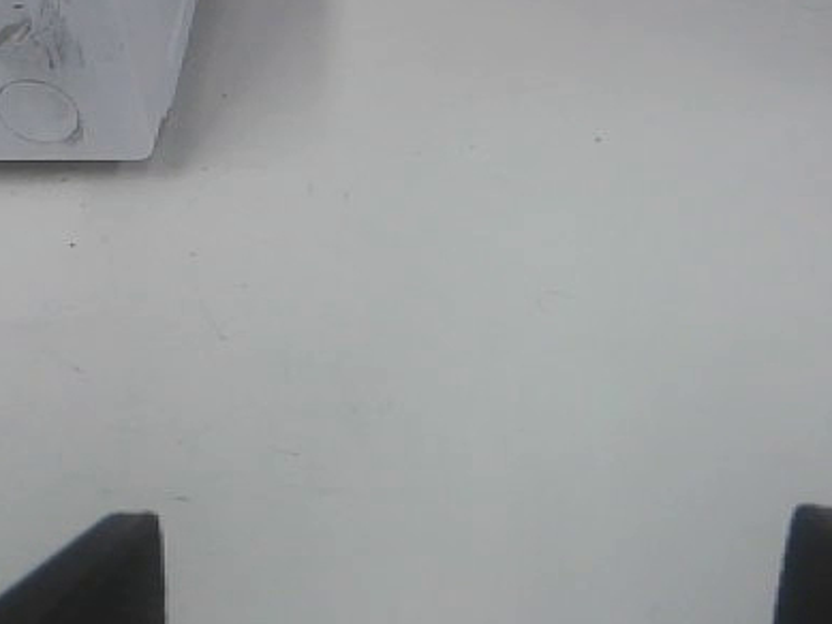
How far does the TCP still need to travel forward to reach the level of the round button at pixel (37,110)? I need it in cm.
about 39.2 cm

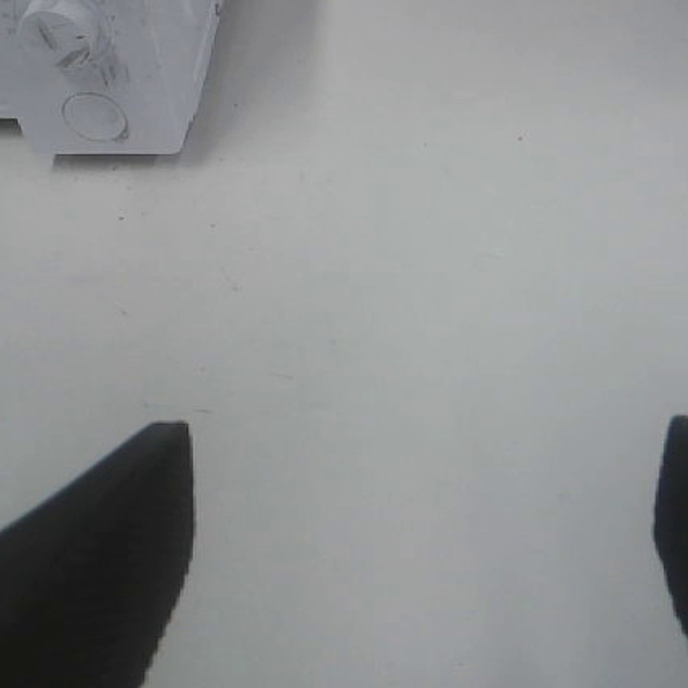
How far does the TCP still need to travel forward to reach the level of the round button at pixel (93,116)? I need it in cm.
about 39.2 cm

